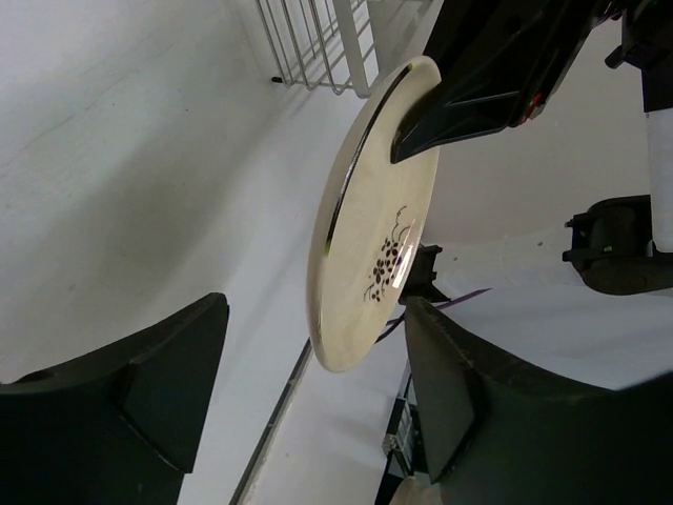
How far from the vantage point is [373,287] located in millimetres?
241

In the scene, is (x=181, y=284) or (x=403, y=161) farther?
(x=181, y=284)

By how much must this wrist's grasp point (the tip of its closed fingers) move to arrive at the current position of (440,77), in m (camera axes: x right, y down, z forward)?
(0.062, -0.107, 0.059)

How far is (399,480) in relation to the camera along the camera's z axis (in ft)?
4.007

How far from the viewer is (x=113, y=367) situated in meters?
0.080

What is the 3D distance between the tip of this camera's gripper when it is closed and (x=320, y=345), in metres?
0.023

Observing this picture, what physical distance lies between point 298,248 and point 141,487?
429 millimetres

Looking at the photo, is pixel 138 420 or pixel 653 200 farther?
pixel 653 200

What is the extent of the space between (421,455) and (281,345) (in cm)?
90.9

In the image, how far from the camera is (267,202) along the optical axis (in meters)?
0.442

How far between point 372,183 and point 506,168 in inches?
27.82

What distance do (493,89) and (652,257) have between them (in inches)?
12.30

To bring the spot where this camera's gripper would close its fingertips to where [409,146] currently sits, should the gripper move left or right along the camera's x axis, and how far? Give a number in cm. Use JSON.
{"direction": "right", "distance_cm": 4.8}

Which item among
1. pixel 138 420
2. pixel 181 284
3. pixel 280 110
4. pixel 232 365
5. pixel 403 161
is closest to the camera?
pixel 138 420

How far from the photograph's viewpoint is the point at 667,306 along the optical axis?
0.998 metres

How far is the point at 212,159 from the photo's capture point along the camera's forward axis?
35.9cm

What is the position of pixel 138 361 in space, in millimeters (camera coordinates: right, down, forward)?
(-40, 22, 85)

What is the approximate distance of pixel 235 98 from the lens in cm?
37.6

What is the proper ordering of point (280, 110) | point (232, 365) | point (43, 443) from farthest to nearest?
point (280, 110)
point (232, 365)
point (43, 443)

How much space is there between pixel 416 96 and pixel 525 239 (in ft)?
1.265

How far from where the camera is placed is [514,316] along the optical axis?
1.258m

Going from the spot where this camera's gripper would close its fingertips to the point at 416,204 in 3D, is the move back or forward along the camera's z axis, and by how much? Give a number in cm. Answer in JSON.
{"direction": "forward", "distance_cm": 11.0}

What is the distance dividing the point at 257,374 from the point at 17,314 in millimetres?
267

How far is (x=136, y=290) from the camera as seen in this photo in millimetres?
303

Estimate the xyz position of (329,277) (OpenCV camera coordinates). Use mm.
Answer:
(0, 8, 161)

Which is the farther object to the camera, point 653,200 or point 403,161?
point 653,200

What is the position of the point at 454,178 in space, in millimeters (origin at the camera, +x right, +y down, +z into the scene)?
(271, -168, 887)
